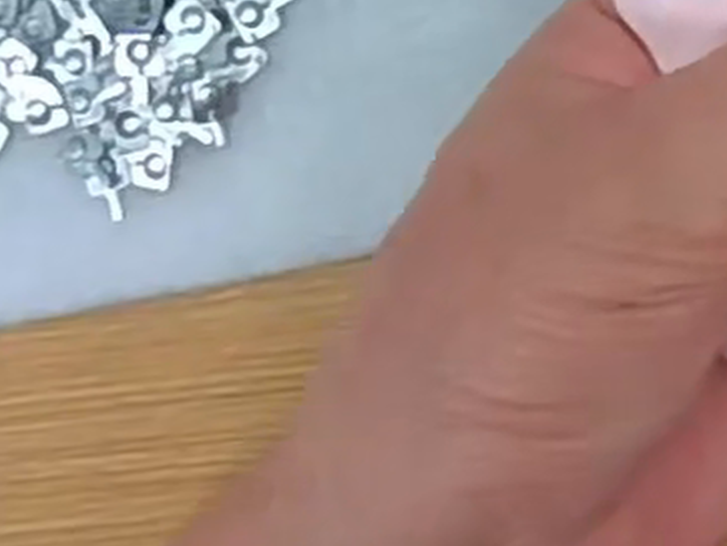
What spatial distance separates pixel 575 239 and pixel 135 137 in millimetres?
128

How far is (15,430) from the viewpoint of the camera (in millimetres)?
296

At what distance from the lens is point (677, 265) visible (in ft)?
0.56

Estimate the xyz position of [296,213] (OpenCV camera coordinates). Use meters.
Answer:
(-0.014, -0.012, 0.274)

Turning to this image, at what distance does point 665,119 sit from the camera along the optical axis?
16.8 cm

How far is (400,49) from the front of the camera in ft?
0.87

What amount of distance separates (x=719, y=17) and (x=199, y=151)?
0.13 metres

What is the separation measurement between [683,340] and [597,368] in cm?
1.2

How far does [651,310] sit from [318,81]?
0.12 metres

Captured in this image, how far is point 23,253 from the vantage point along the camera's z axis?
0.28 meters

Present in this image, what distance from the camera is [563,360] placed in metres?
0.17

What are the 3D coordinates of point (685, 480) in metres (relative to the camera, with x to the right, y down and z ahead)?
(0.049, 0.031, 0.203)

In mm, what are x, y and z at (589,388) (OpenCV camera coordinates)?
(30, 15, 176)

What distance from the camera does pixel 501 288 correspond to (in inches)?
6.98

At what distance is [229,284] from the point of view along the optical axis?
0.911ft

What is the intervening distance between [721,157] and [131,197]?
0.14 meters

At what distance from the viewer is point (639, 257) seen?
0.17 meters
